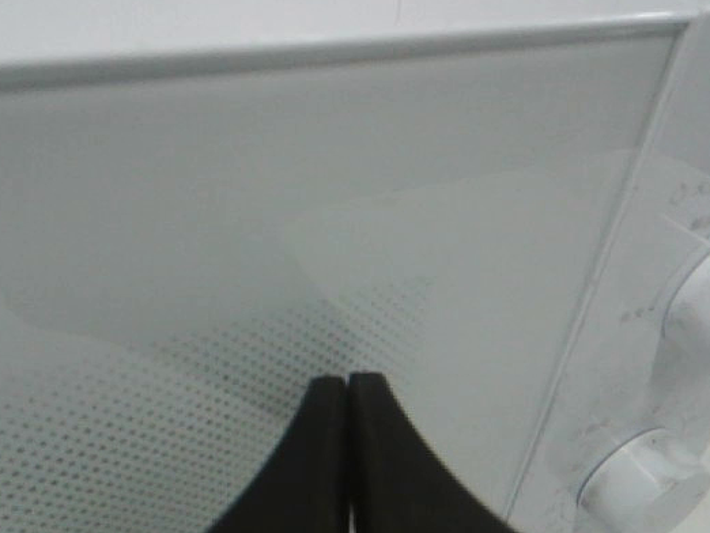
How far away does the point at (453, 528) sit from the point where this was shot?
about 7.2 centimetres
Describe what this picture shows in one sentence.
A close-up of the front of a white microwave with a pale, dotted door window and round knobs on the right, with a dark gripper poking up from the bottom edge.
what is distance of the microwave door at (185, 205) to the camera
about 9.7 centimetres
which is deeper the point at (139, 420) or the point at (109, 112)
the point at (139, 420)
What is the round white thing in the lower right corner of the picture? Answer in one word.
Knob
How far is the microwave door at (185, 205) to the point at (453, 528)?
about 5.7 centimetres
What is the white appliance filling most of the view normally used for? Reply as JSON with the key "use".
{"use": "heating food"}
